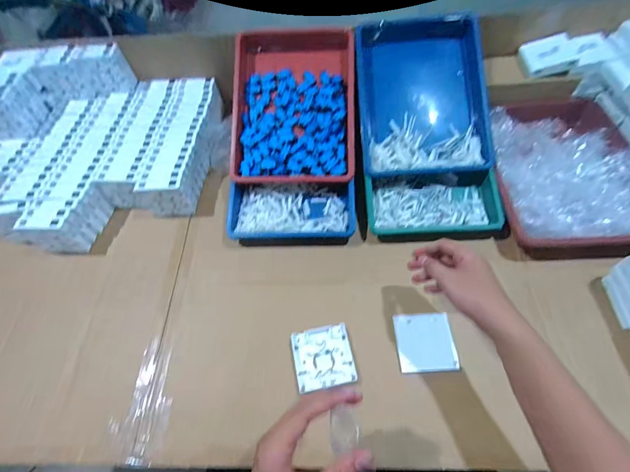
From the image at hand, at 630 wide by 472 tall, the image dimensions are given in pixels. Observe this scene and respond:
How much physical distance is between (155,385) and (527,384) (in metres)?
0.52

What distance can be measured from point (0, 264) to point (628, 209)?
1.18 m

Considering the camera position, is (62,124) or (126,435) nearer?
(126,435)

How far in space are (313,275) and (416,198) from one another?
0.800ft

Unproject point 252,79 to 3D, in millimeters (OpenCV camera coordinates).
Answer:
(-129, -323, 697)

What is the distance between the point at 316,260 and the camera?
0.63 metres

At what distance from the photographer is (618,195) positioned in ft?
1.88

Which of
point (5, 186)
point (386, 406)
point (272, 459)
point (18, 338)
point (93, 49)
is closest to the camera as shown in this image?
point (272, 459)

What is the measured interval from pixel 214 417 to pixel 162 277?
0.858ft

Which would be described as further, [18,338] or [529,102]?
[529,102]

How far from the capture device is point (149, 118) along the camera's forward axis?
72.8 centimetres

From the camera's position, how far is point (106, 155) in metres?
0.68

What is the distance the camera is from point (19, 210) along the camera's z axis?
0.63m

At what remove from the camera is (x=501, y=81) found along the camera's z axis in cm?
69.1

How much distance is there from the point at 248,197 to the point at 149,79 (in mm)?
400

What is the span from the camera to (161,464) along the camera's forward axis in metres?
0.47

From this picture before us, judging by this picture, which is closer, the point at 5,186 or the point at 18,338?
the point at 18,338

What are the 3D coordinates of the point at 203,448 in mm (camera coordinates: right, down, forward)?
(-162, 308, 492)

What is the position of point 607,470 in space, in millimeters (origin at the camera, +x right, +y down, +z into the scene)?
(269, 216, 310)

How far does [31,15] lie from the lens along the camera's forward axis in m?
1.52

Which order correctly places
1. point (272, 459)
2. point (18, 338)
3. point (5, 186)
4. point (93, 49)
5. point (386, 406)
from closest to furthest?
point (272, 459) → point (386, 406) → point (18, 338) → point (5, 186) → point (93, 49)

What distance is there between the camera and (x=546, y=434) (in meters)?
0.35

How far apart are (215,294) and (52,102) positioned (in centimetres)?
59.7
